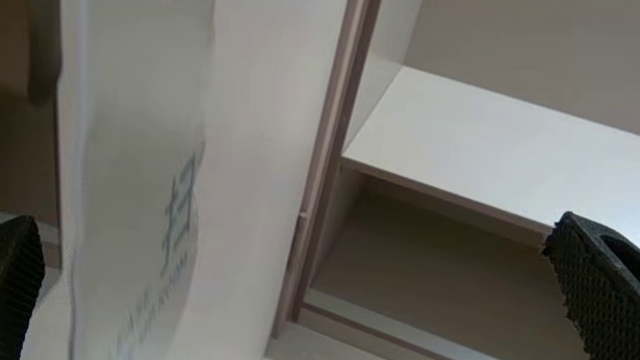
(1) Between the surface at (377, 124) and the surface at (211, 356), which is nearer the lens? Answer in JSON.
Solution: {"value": "surface at (211, 356)"}
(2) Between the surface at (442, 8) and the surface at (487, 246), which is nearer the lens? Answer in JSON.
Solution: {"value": "surface at (442, 8)"}
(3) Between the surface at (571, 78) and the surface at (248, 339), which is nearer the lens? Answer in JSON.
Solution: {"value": "surface at (248, 339)"}
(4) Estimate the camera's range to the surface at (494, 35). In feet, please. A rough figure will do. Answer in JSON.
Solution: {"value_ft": 4}
